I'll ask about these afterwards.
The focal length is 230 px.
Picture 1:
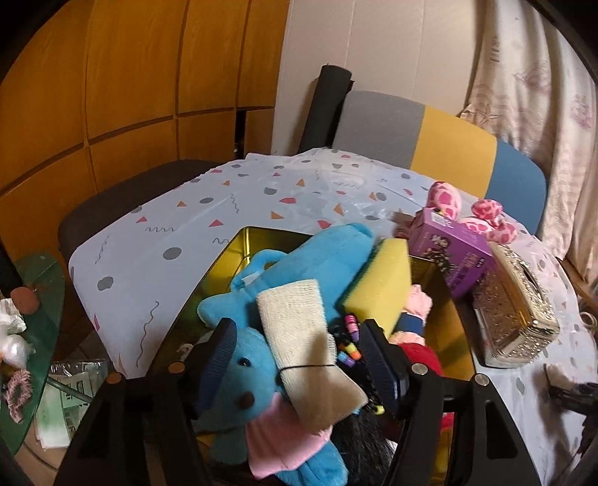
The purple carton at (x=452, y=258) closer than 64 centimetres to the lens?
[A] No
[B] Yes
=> B
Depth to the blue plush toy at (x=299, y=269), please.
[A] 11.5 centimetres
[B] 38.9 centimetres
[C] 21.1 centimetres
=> C
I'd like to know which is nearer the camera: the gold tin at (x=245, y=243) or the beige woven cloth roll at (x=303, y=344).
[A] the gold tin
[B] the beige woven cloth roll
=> B
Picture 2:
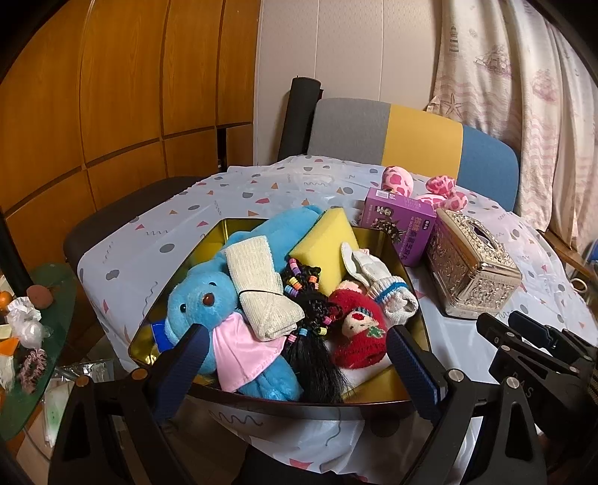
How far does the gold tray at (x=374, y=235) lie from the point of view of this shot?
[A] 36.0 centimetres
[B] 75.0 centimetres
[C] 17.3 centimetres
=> A
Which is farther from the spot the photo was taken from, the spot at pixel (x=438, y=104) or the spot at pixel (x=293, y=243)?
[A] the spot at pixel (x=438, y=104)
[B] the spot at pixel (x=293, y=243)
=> A
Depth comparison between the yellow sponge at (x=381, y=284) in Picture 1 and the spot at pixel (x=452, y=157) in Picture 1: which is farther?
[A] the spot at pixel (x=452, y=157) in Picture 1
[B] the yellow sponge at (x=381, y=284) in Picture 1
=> A
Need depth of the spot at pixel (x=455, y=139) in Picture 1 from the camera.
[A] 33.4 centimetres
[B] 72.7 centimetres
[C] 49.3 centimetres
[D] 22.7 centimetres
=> B
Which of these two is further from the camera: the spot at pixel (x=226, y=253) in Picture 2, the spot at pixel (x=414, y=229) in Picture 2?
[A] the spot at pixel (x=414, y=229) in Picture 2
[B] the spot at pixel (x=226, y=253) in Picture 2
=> A
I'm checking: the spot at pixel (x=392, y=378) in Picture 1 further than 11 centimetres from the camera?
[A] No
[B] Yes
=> A
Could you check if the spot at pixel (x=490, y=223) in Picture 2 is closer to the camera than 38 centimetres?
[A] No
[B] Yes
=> A
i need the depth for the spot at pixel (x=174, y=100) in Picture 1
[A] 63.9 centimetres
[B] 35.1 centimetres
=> A
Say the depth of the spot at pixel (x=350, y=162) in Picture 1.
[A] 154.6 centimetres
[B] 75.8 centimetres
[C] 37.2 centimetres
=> B
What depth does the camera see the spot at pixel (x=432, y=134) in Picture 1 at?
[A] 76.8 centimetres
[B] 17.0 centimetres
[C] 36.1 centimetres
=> A
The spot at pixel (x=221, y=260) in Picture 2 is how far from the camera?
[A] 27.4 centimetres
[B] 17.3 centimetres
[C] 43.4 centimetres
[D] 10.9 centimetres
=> A
